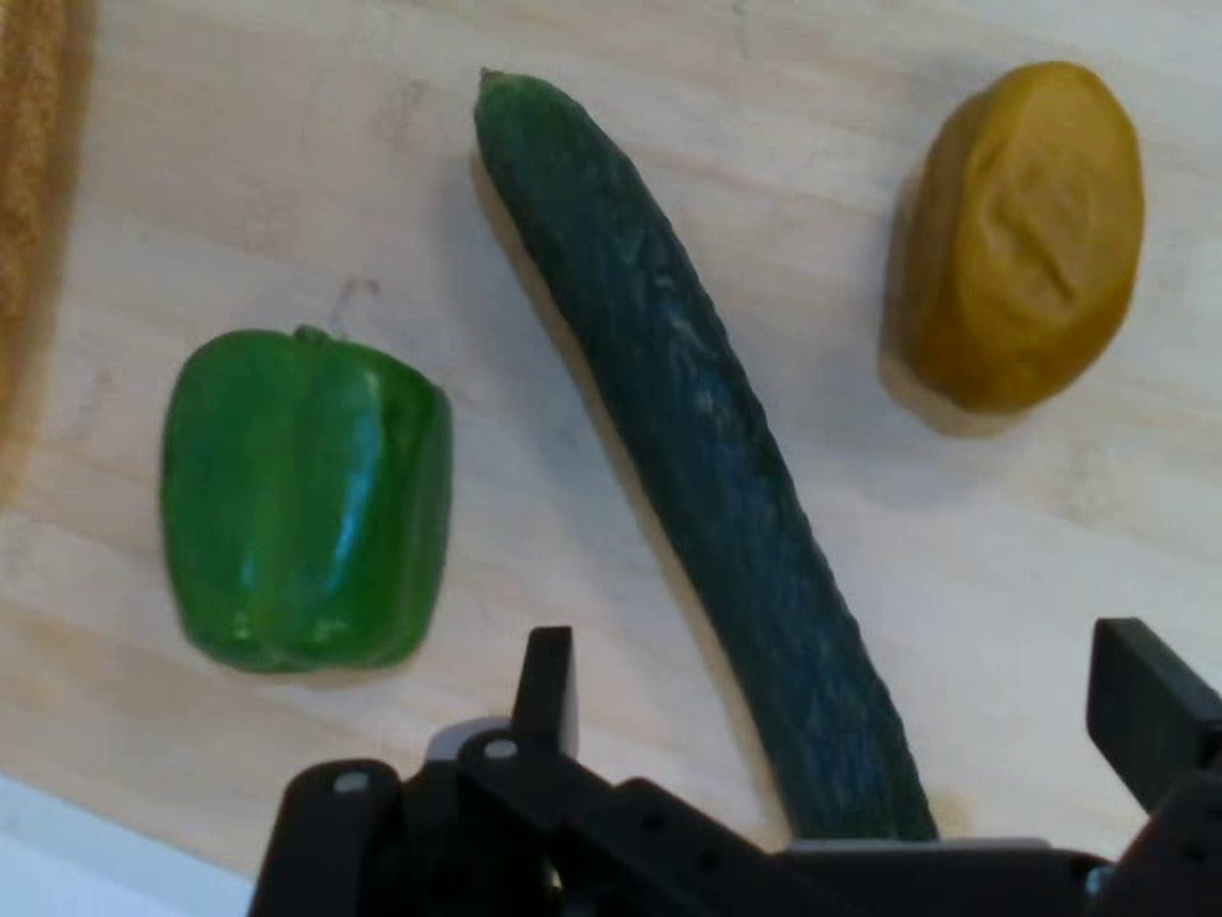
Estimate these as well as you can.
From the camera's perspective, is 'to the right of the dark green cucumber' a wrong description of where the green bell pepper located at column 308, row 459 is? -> yes
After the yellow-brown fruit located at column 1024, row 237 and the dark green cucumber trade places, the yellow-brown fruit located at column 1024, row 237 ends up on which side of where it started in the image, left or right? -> left
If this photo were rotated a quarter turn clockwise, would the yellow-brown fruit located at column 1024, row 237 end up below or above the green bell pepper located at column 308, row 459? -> below
